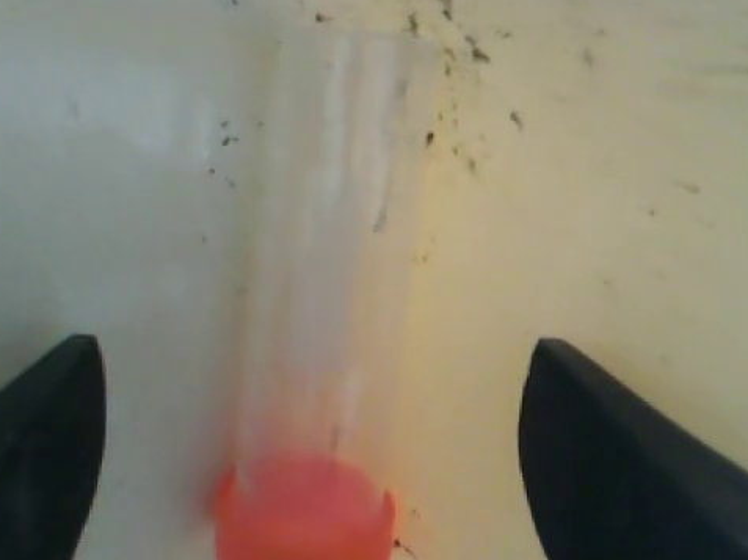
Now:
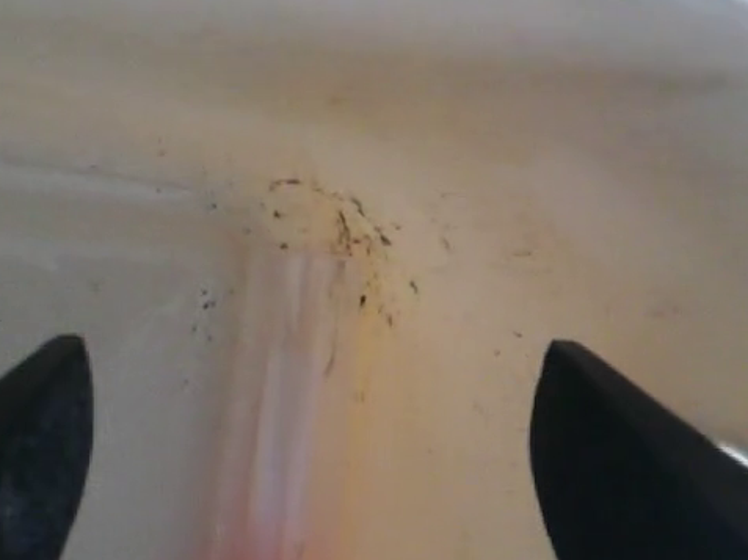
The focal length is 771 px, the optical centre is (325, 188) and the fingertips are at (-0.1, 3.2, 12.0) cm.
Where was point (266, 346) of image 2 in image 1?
[300, 194]
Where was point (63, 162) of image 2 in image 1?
out of view
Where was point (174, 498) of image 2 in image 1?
[188, 380]
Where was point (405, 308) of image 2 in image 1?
[498, 149]
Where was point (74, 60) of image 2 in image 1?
out of view
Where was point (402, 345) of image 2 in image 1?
[487, 198]
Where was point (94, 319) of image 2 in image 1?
[78, 159]
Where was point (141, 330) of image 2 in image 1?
[140, 173]
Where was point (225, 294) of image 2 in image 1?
[248, 124]
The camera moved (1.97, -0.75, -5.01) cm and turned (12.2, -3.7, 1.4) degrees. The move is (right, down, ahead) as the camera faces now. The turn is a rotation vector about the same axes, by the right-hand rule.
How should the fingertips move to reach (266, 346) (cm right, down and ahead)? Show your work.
In image 1: (300, 194)
Lens distortion: small
Without the rotation = (300, 194) rotated by (-12.2, 3.7, -1.4) degrees = (352, 361)
Parallax in x = 352 - 266 = 86 px
Pixels from centre = 352 - 325 = 27 px
Depth = (focal length * move right - pixels from centre * move ahead) / parallax = (771 * 1.97 - 27 * (-5.01)) / 86 = (1518.87 - (-135.27)) / 86 = 1654.14 / 86 = 19.2 cm
Right of the camera = (x - centre x) * depth / focal length = (266 - 325) * 19.2 / 771 = -1.5 cm
Down from the camera = (y - centre y) * depth / focal length = (346 - 188) * 19.2 / 771 = 3.9 cm
Offset = (right, down, depth) - fingertips = (-1.5, 3.9, 19.2) - (-0.1, 3.2, 12.0) = (-1.4, 0.7, 7.2) cm
If I closed now, would that point be between the fingertips? no
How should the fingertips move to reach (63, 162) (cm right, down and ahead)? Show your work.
In image 1: out of view, so can't triangulate
Depth by eye ~ 17.1 cm
Right of the camera = (x - centre x) * depth / focal length = (63 - 325) * 17.1 / 771 = -5.8 cm
Down from the camera = (y - centre y) * depth / focal length = (162 - 188) * 17.1 / 771 = -0.6 cm
Offset = (right, down, depth) - fingertips = (-5.8, -0.6, 17.1) - (-0.1, 3.2, 12.0) = (-5.7, -3.8, 5.1) cm
If I closed now, would that point be between the fingertips? no
